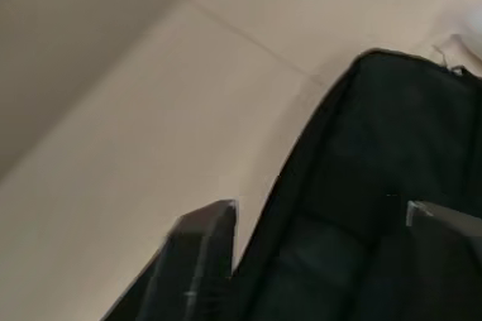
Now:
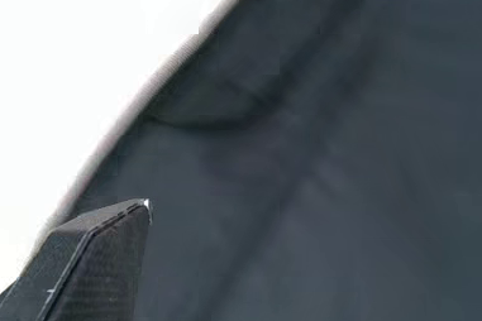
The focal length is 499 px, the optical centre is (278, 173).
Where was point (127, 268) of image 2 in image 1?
on the gripper
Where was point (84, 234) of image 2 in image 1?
on the gripper
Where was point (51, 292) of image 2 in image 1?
on the gripper
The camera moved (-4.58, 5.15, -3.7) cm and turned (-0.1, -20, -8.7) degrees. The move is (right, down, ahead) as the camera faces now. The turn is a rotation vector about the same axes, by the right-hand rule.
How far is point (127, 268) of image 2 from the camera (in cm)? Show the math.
Match in image 1: it moves with the camera, so can't triangulate
Depth ≈ 9.1 cm
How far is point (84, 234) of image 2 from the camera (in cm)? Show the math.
Match in image 1: it moves with the camera, so can't triangulate
Depth ≈ 7.7 cm
